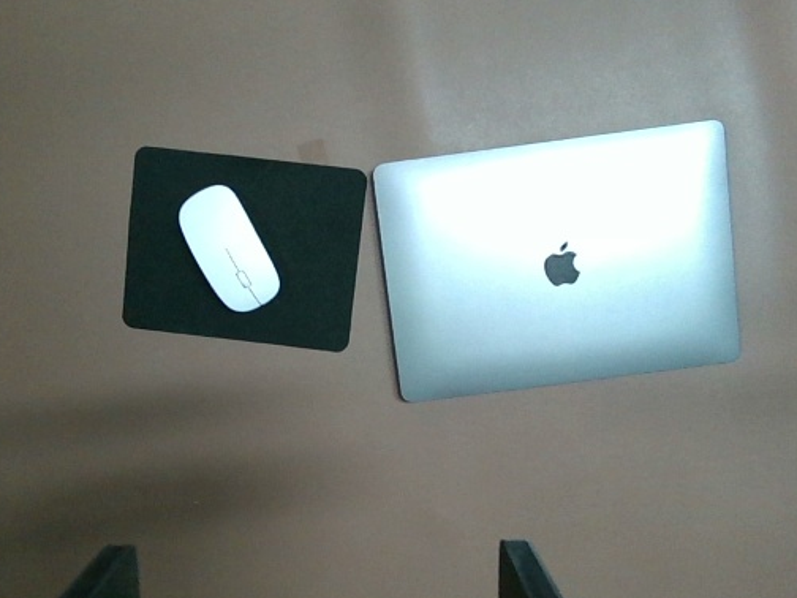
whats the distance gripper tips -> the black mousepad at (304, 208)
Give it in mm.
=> Measured from the fingertips, the black mousepad at (304, 208) is 410mm away.
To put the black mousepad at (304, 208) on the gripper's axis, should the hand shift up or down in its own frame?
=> In the gripper's frame, pointing straight at the black mousepad at (304, 208) requires the gripper to move up.
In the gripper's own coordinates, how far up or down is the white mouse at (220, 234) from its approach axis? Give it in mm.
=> In the gripper's own frame, the vertical correction needed to align with the white mouse at (220, 234) is 107mm up.
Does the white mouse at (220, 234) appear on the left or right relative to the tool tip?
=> Compared with the jaws, the white mouse at (220, 234) is off to the left.
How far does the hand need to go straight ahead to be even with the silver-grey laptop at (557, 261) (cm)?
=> Along the tool axis, the silver-grey laptop at (557, 261) sits beyond the tool tip by 37.7cm.
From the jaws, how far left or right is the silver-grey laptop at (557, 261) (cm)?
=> The side offset from the fingertips to the silver-grey laptop at (557, 261) works out to 18.1cm right.
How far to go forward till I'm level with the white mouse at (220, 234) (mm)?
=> Along where the gripper points, the separation between its tips and the white mouse at (220, 234) is 365mm.
